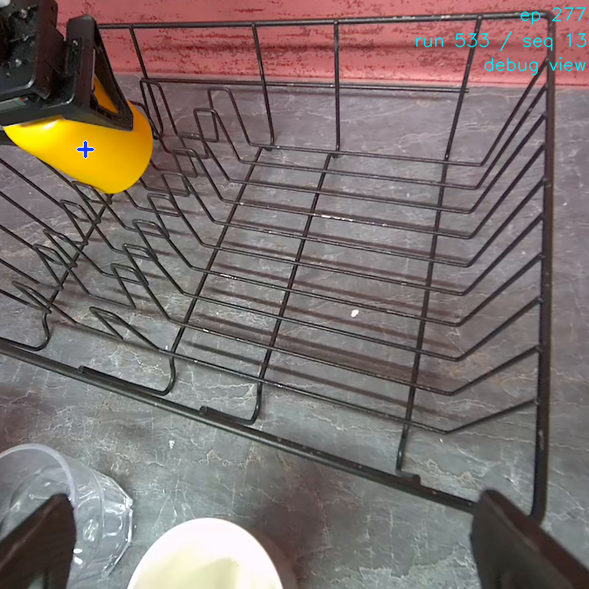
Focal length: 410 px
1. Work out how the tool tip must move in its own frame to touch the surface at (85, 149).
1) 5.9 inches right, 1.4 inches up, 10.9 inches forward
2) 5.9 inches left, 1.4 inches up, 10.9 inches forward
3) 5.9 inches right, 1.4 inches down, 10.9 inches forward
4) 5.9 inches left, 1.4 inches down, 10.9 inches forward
2
